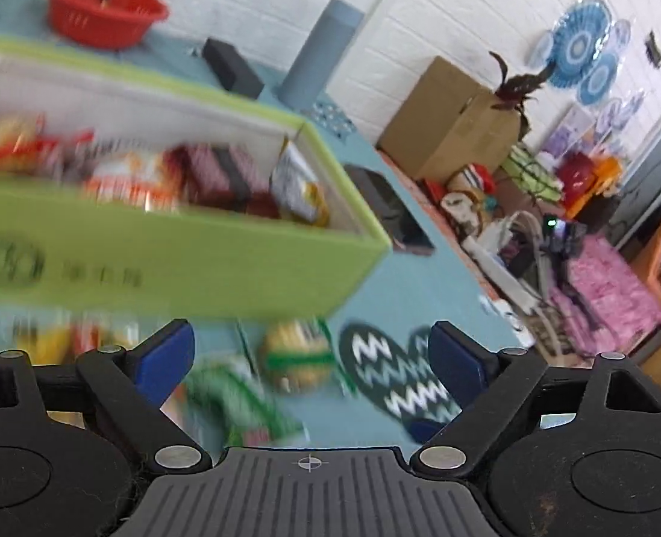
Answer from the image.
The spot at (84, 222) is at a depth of nineteen centimetres.
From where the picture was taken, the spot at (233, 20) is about sixty-seven centimetres away.
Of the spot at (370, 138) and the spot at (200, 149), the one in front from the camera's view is the spot at (200, 149).
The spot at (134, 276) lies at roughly twenty-three centimetres from the camera.
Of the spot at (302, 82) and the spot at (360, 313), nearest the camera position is the spot at (360, 313).
